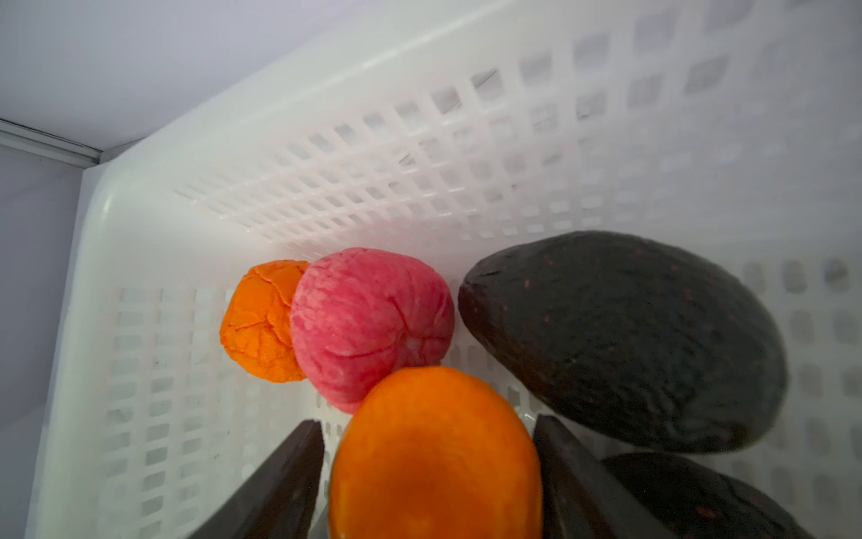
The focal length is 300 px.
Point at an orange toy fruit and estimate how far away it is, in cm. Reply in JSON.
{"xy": [435, 466], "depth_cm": 7.2}
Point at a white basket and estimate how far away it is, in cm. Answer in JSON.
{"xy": [468, 128], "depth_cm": 8.2}
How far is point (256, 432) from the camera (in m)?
0.18
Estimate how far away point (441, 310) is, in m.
0.12
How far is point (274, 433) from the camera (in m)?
0.19
